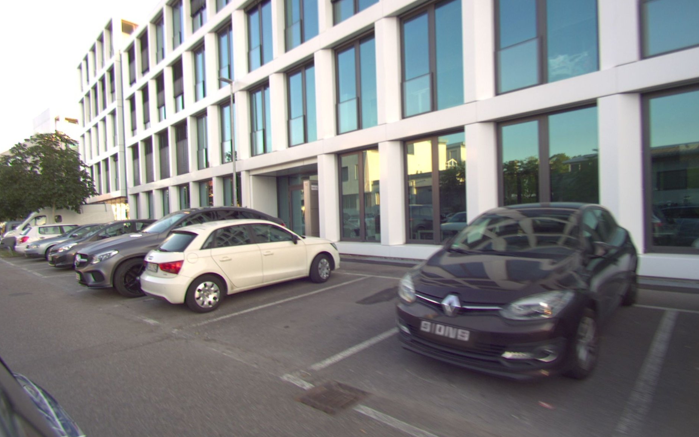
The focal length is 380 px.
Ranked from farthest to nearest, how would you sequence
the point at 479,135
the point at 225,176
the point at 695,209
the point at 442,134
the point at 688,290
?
the point at 225,176, the point at 442,134, the point at 479,135, the point at 695,209, the point at 688,290

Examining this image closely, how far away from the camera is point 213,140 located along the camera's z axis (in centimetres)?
1812

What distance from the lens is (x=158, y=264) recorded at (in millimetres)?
5933

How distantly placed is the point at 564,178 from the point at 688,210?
19.2 metres

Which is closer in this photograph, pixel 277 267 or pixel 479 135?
pixel 277 267

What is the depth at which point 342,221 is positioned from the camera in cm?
1252

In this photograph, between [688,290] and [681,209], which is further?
[681,209]

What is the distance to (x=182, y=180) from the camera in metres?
20.7

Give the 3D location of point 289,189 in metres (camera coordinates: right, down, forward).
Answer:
(-2.82, -1.31, 17.59)

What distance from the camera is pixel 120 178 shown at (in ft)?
95.2

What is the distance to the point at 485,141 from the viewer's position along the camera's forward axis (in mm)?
8766

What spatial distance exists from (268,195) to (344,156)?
5.59m

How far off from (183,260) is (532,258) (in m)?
4.93

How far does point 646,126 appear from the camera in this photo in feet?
22.8

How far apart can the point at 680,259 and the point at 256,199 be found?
1384cm

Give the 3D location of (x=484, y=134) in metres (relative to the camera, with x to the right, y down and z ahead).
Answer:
(3.14, -1.89, 8.77)

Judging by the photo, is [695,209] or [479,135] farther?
[479,135]

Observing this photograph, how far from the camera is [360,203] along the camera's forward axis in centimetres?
1190

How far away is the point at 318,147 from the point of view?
12.7 m

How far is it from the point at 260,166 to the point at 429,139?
763cm

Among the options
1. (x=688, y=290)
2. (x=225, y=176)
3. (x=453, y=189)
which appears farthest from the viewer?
(x=453, y=189)

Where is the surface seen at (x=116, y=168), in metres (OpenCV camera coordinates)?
(-19.46, -4.03, 31.22)

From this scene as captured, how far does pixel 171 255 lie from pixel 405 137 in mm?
6661
